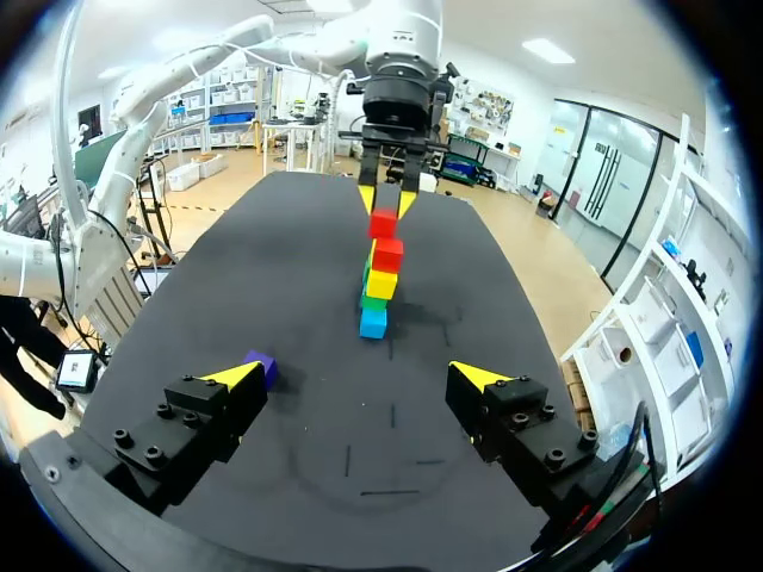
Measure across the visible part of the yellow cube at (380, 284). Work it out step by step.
Physical size ≈ 3.3 cm
Opposite edges: (367, 282), (395, 288)
Size in pixels = √((395 - 367)² + (288 - 282)²) = 29 px
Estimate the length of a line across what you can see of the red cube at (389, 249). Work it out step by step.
Physical size ≈ 3.9 cm
Opposite edges: (385, 270), (392, 238)
Size in pixels = √((392 - 385)² + (270 - 238)²) = 33 px
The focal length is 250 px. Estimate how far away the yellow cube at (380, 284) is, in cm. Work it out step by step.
Depth = focal length × physical size / size in pixels = 250 × 3.3 / 29 = 28.4 cm
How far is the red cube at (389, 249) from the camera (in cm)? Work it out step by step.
Depth = focal length × physical size / size in pixels = 250 × 3.9 / 33 = 29.5 cm
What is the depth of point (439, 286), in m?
0.428
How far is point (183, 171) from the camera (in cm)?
218.6
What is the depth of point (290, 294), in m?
0.360
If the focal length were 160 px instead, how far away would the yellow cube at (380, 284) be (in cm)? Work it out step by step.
Depth = focal length × physical size / size in pixels = 160 × 3.3 / 29 = 18.2 cm
